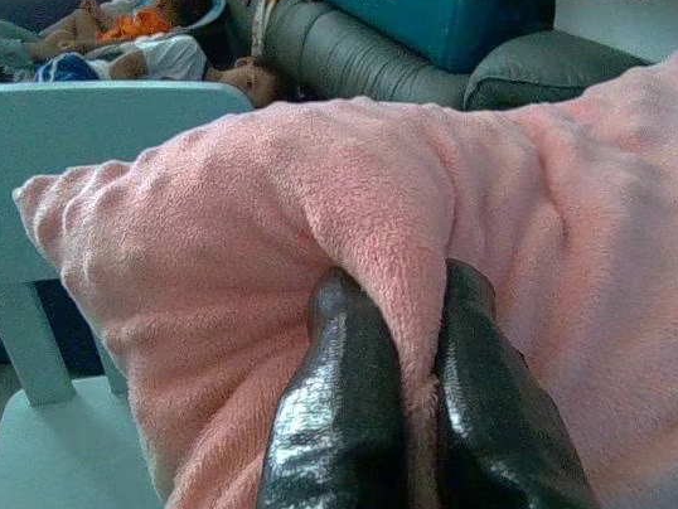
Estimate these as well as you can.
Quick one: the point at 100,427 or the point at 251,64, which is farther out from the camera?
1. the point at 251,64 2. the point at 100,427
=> 1
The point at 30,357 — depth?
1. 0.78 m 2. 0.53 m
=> 2
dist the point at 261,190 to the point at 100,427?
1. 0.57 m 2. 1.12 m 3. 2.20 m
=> 1
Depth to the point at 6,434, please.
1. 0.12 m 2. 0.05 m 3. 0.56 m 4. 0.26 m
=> 3
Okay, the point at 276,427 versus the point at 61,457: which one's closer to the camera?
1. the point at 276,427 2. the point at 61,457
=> 1
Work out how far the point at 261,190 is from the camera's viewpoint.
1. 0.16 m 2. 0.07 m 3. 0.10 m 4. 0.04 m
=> 3
